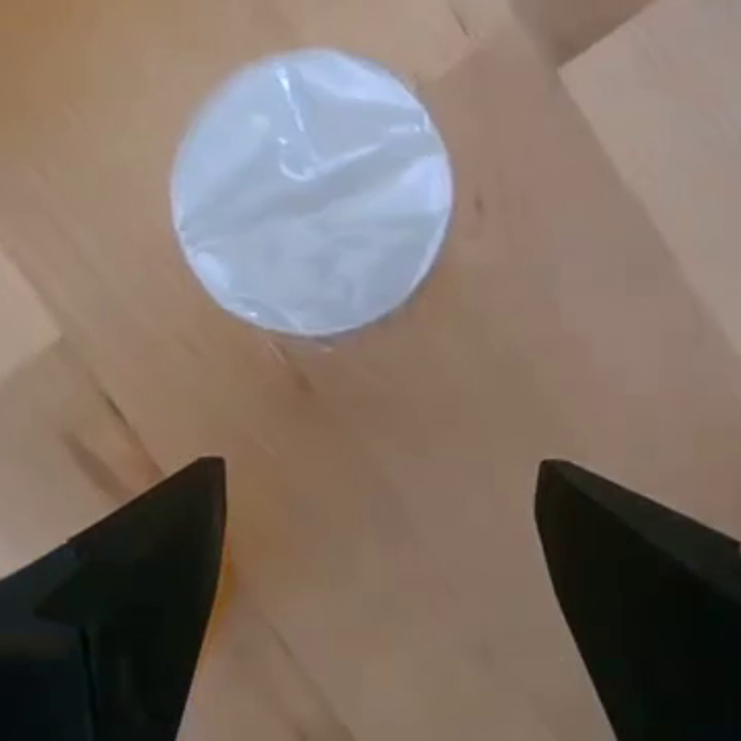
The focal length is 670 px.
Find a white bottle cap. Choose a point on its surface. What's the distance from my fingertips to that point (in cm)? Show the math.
Where the fingertips would meet: at (390, 481), depth ≈ 10.9 cm
White bottle cap: at (311, 192), depth ≈ 15.8 cm
Ahead = object depth - fingertip depth = 15.8 - 10.9 = 4.9 cm
Right of the fingertips ≈ -1.4 cm
Down from the fingertips ≈ -6.0 cm
Total distance = √(ahead² + right² + down²) = √(4.9² + (-1.4)² + (-6.0)²) = 7.9 cm
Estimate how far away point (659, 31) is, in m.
0.155
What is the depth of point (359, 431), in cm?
17.3
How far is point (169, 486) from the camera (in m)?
0.088
